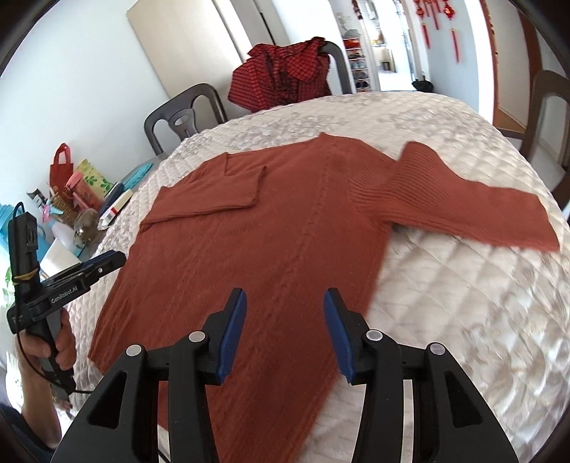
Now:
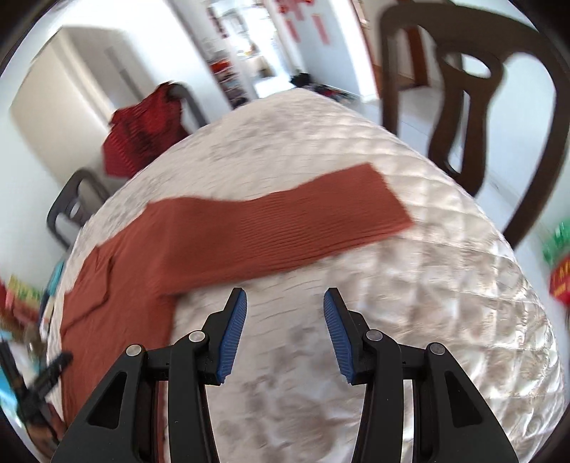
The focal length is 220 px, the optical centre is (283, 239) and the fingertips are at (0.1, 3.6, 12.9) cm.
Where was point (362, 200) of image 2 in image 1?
[537, 220]
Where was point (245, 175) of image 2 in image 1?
[440, 155]
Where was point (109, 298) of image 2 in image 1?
[258, 203]
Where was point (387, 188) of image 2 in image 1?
[548, 220]
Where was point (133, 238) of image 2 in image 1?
[303, 158]
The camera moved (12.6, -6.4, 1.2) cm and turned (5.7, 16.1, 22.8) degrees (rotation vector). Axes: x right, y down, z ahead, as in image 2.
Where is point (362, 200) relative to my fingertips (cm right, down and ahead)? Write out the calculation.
In image 1: (537, 220)
Lens distortion: too large to triangulate
Depth by eye ≈ 15.1 cm
Right of the camera ≈ 5.7 cm
Down from the camera ≈ -2.8 cm
From the fingertips = (right, down, depth) - fingertips = (5.7, -2.8, 15.1) - (0.1, 3.6, 12.9) = (5.6, -6.4, 2.2) cm
Would closing now pinch that exact spot? no
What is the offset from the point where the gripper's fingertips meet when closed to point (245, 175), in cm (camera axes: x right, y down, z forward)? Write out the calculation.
In image 1: (440, 155)
Lens distortion: too large to triangulate
Depth by eye ≈ 24.5 cm
Right of the camera ≈ -4.4 cm
Down from the camera ≈ -7.4 cm
From the fingertips = (right, down, depth) - fingertips = (-4.4, -7.4, 24.5) - (0.1, 3.6, 12.9) = (-4.5, -11.0, 11.6) cm
Would closing now pinch that exact spot? no
